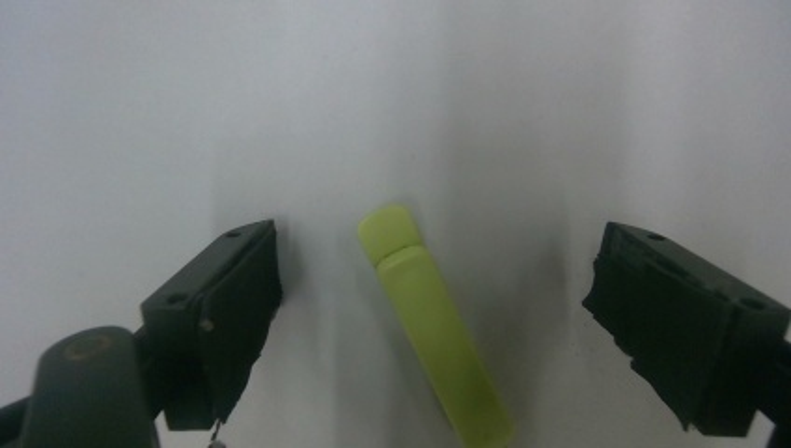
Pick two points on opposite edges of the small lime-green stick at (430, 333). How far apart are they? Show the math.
Actual span: about 1.3 cm
Edges: (411, 343), (459, 319)
Span in pixels = sqrt((459 - 411)^2 + (343 - 319)^2) = 54 px
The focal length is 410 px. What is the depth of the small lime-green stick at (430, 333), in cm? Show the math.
Depth = focal length * actual span / span in pixels = 410 * 1.3 / 54 = 9.9 cm
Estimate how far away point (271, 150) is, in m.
0.102
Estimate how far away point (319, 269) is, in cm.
10.4
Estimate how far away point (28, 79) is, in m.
0.096
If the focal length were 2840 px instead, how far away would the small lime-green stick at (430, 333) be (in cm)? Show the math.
Depth = focal length * actual span / span in pixels = 2840 * 1.3 / 54 = 68.4 cm
